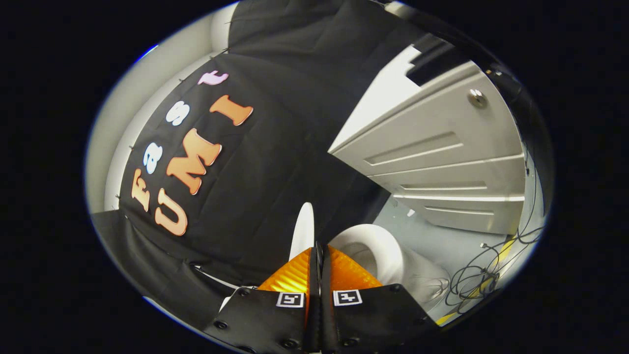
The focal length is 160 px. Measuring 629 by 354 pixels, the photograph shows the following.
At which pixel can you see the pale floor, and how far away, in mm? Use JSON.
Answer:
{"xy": [442, 246], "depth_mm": 400}

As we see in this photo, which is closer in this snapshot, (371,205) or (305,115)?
(305,115)

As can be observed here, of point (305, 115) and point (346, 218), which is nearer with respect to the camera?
point (305, 115)

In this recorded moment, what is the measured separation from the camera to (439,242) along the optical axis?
0.425 metres

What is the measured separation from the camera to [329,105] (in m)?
0.949

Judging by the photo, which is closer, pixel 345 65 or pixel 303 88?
pixel 345 65

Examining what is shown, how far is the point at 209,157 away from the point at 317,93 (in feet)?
2.751

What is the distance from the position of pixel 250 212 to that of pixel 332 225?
53.5 centimetres

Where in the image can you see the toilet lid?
(303, 231)

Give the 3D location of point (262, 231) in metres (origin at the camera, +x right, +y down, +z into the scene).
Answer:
(-0.357, 0.348, 0.923)

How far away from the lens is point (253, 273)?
3.245ft

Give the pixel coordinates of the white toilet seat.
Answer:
(378, 246)

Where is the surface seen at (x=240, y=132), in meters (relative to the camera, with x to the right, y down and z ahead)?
(-0.477, -0.347, 0.840)

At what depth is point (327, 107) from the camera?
3.105ft

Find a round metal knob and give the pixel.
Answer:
(476, 98)

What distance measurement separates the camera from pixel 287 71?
33.75 inches

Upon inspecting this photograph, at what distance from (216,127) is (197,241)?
90.5 centimetres

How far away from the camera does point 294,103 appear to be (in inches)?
35.32

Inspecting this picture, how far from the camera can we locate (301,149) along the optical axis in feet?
3.054

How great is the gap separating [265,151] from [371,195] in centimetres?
76.8

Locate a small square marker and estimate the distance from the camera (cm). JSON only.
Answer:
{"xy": [290, 299], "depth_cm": 6.1}

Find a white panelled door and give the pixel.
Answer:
[442, 152]

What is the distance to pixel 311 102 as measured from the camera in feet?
3.016
